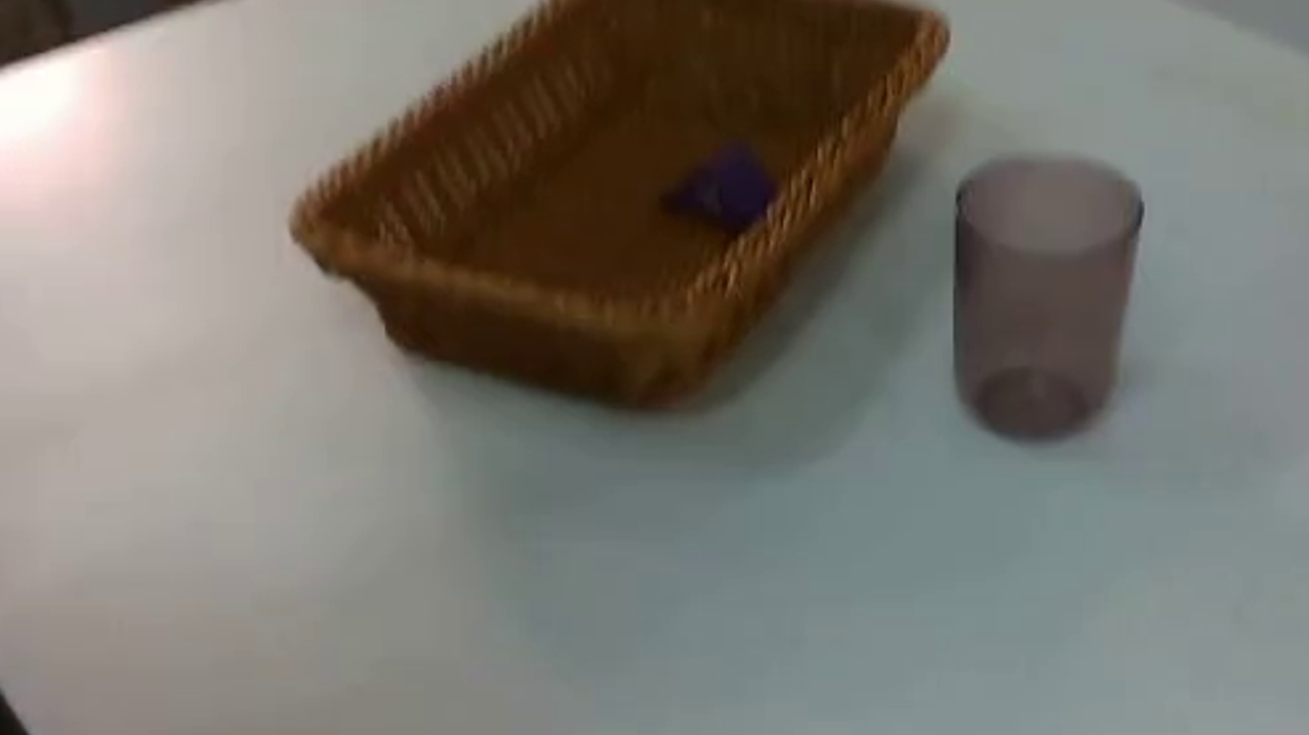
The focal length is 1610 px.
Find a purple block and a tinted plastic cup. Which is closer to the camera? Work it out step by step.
Purple block: at (728, 192), depth ≈ 74.2 cm
Tinted plastic cup: at (1047, 226), depth ≈ 62.8 cm
Compare the depths: 62.8 < 74.2
Answer: tinted plastic cup
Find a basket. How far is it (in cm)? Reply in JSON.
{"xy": [508, 234], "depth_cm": 76.1}
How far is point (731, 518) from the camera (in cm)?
61.5
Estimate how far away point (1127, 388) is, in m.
0.669
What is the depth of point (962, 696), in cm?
54.4
